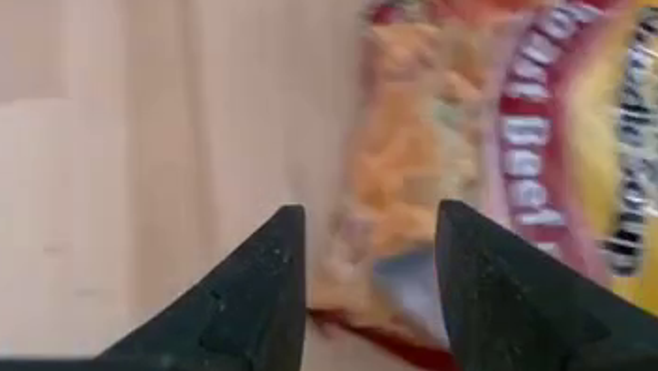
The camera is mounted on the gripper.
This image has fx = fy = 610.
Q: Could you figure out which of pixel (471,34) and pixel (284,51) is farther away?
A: Pixel (284,51).
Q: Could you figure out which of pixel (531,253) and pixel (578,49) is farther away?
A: Pixel (578,49).
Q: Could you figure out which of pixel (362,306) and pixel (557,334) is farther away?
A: Pixel (362,306).
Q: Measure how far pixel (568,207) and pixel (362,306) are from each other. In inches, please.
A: 1.9 inches.
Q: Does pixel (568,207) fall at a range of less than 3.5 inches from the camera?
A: No.
